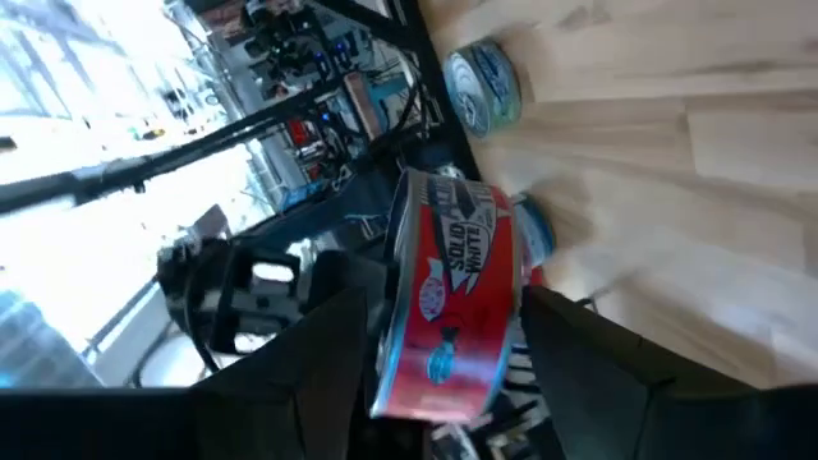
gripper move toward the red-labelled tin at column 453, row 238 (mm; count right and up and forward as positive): [+2, +14, +14]
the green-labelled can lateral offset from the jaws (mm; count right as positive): +45
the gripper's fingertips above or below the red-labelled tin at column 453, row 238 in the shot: below
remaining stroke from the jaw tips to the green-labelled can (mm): 279
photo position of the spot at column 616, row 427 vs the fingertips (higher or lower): lower
